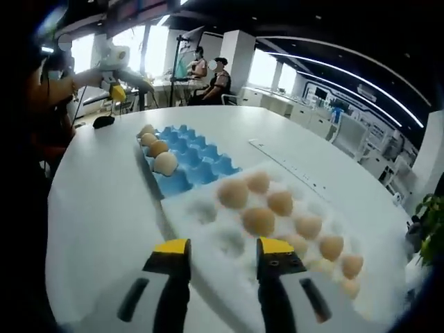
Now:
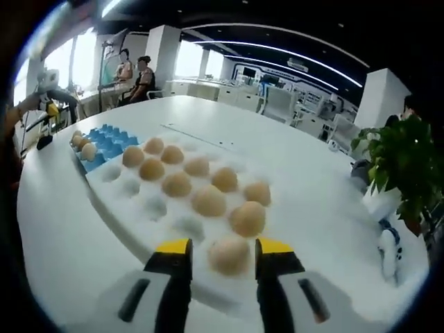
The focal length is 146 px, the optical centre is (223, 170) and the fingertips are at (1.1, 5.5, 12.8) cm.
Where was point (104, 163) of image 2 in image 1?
[189, 189]
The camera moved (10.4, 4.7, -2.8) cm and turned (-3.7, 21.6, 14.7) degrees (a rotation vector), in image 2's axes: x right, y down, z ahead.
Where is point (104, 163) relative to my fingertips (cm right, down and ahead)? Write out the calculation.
Match in image 1: (189, 189)
Lens distortion: too large to triangulate
Depth by eye ≈ 19.2 cm
Right of the camera ≈ -21.0 cm
Down from the camera ≈ -1.3 cm
Offset = (right, down, depth) − fingertips = (-21.0, -1.3, 19.2) − (1.1, 5.5, 12.8) = (-22.1, -6.8, 6.4) cm
Between the fingers? no
